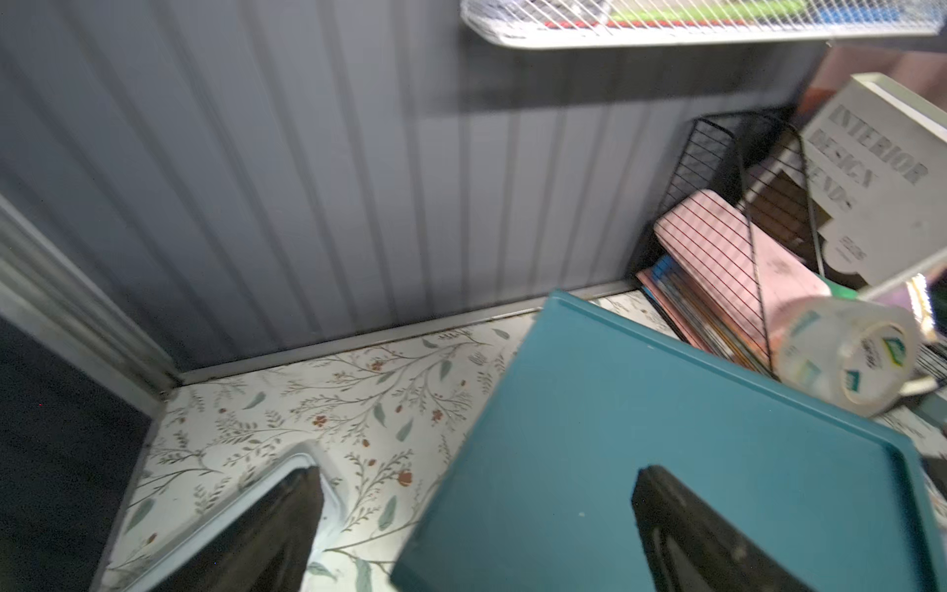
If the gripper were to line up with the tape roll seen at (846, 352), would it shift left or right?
right
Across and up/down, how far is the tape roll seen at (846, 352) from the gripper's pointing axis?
right 14 inches / down 4 inches
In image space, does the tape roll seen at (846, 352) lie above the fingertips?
yes
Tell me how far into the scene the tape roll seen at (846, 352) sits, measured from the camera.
12 inches
